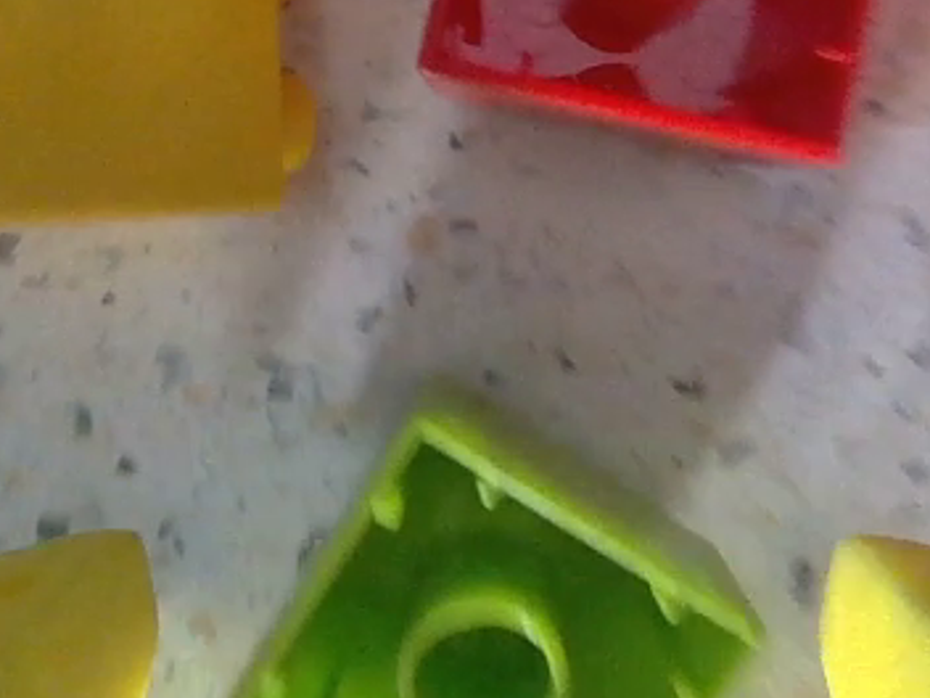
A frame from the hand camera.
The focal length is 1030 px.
the small lime green brick near x=508, y=646 camera distance (cm) ... 9
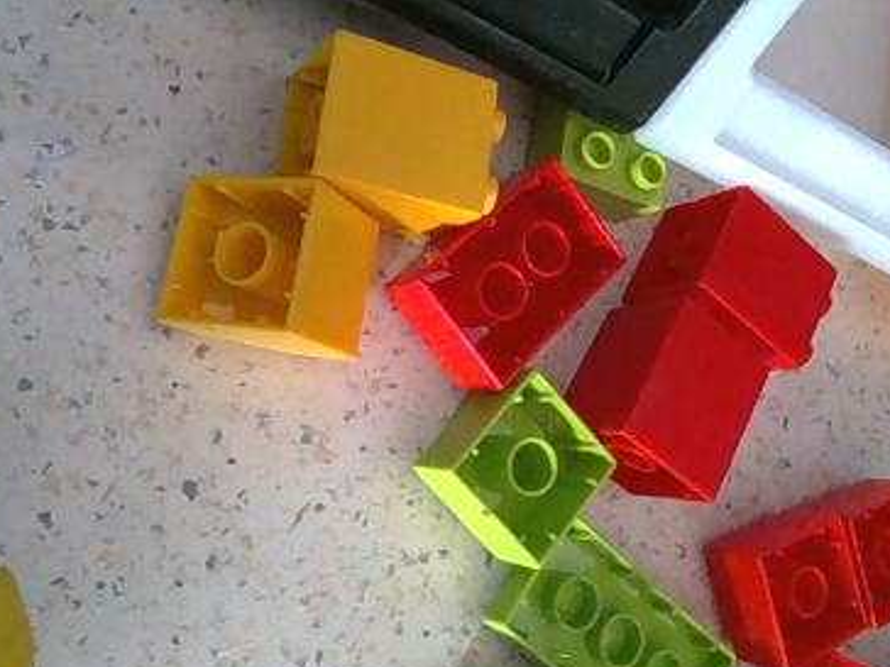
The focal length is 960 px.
the lime green brick near x=514, y=465 camera distance (cm) ... 22
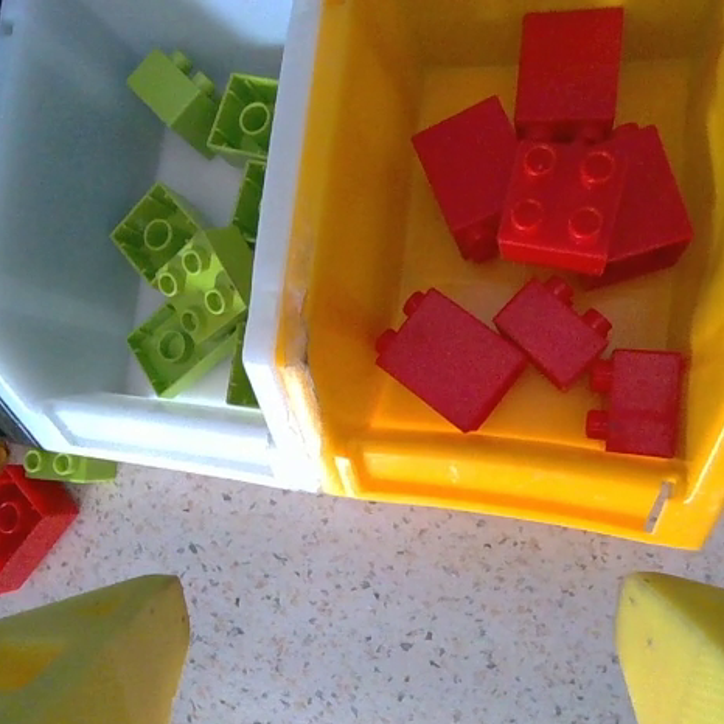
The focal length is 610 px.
the white container near x=48, y=302 camera distance (cm) ... 22
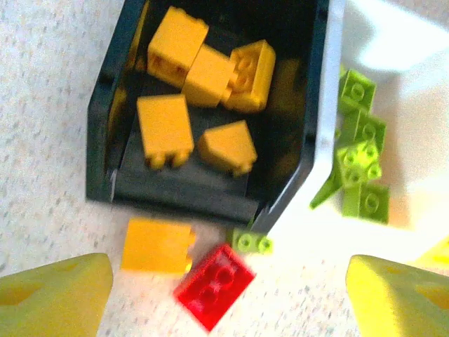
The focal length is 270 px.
the black rectangular plastic bin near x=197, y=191 camera distance (cm) ... 17
